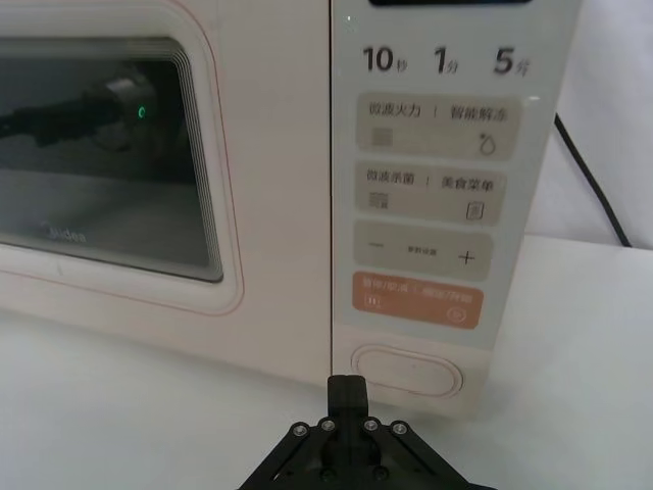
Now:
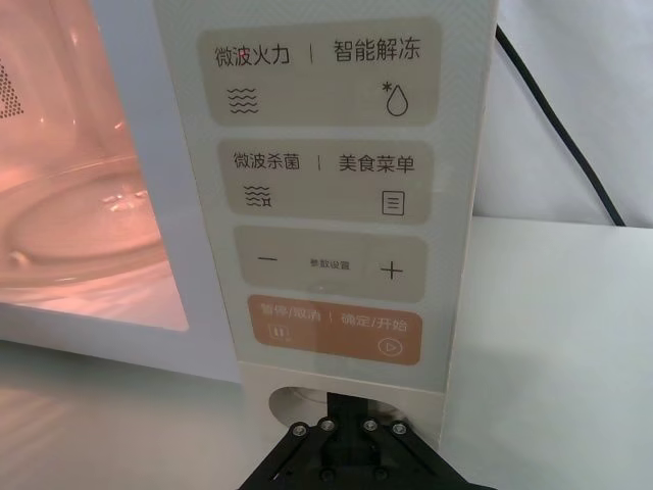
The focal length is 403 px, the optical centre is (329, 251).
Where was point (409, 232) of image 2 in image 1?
[483, 231]
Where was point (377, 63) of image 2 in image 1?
[478, 122]
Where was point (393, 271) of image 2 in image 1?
[467, 258]
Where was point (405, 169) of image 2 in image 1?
[486, 189]
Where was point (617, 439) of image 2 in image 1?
[617, 411]
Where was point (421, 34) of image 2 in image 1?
[509, 107]
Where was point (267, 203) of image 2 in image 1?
[384, 206]
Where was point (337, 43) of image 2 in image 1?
[453, 107]
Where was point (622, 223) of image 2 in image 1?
[628, 243]
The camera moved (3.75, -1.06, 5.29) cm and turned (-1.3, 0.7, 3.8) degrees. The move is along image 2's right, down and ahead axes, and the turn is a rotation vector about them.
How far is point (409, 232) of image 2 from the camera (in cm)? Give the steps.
Same point in image 1: (483, 231)
Lens distortion: small
With the camera's turn undone = (483, 231) rotated by (1.3, -0.7, -3.8) degrees = (476, 212)
Disparity in x = 476 - 409 = 67 px
Pixels from centre = 476 - 329 = 147 px
Depth = (focal length × move right - pixels from centre × move ahead) / disparity = (403 × 3.75 - 147 × 5.29) / 67 = (1511.25 - 777.63) / 67 = 733.62 / 67 = 10.9 cm
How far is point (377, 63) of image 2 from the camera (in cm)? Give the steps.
Same point in image 1: (478, 122)
Lens distortion: small
With the camera's turn undone = (478, 122) rotated by (1.3, -0.7, -3.8) degrees = (464, 103)
Disparity in x = 464 - 377 = 87 px
Pixels from centre = 464 - 329 = 135 px
Depth = (focal length × move right - pixels from centre × move ahead) / disparity = (403 × 3.75 - 135 × 5.29) / 87 = (1511.25 - 714.15) / 87 = 797.1 / 87 = 9.2 cm
